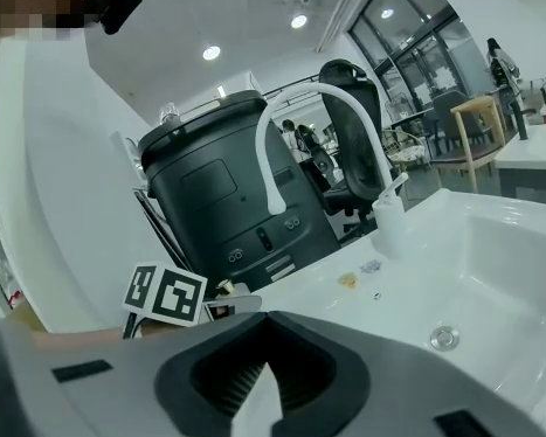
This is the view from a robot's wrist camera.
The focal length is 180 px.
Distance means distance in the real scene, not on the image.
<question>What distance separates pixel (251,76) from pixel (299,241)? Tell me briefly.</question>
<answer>~665.0 centimetres</answer>
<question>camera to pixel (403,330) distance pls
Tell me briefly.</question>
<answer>It's 19.3 centimetres away.</answer>
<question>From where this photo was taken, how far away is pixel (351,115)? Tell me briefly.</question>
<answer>78.0 centimetres or so.</answer>
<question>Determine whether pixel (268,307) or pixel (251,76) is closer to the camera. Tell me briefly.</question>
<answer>Pixel (268,307) is closer.</answer>
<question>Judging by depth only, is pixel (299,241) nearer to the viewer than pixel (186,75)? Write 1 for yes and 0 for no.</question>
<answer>1</answer>
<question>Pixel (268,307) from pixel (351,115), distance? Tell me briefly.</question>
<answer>About 92.3 centimetres.</answer>
